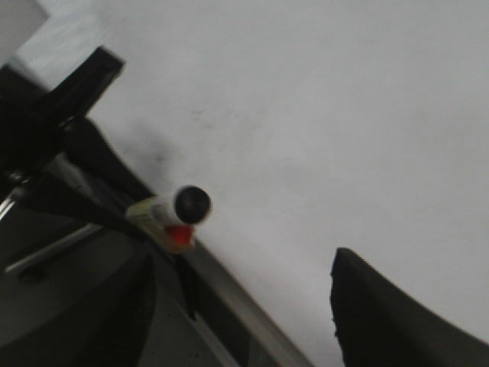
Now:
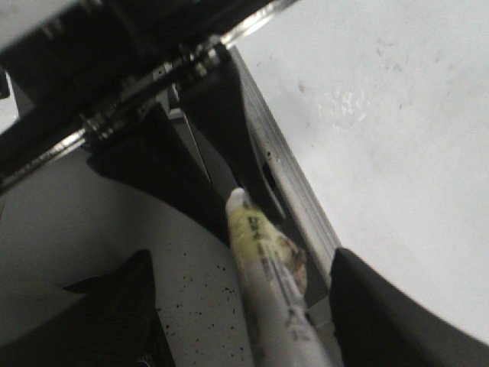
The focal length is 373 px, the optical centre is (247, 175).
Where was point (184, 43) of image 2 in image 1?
moved
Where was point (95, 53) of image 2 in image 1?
moved
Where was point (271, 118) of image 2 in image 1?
[143, 188]
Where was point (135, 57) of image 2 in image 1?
moved
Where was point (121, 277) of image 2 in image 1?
on the gripper
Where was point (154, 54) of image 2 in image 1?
moved
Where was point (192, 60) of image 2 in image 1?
moved
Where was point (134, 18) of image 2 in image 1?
moved
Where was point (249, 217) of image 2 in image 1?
moved
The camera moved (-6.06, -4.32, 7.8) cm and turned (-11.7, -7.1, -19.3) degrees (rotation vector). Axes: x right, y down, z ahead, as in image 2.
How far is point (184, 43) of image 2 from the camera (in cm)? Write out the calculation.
In image 1: it moved, so can't triangulate
Estimated depth ≈ 13.0 cm
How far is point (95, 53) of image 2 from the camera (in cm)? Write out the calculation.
In image 1: it moved, so can't triangulate
Estimated depth ≈ 11.7 cm
